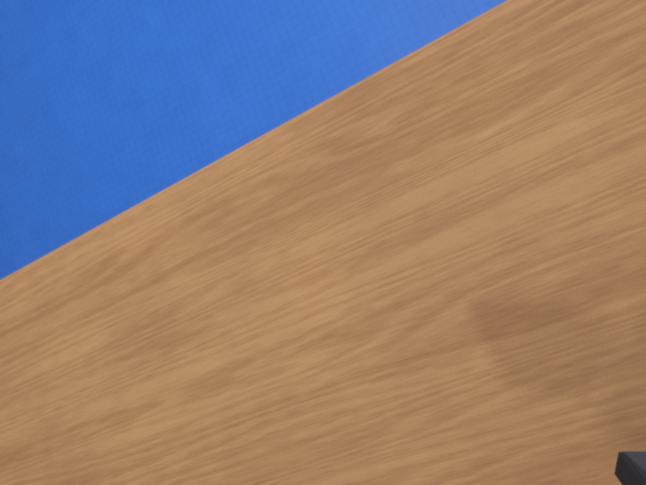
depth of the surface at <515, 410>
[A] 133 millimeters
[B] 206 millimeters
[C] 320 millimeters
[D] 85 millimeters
B
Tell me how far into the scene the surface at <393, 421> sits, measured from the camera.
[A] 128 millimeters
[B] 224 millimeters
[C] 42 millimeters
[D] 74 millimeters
B
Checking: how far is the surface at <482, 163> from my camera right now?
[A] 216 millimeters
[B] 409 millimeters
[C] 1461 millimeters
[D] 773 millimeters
A
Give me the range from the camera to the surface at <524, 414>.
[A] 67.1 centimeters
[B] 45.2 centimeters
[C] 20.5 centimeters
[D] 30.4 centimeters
C
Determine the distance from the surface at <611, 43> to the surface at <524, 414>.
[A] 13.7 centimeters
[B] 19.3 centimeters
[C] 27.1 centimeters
A
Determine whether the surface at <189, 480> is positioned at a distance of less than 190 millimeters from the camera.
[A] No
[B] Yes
A
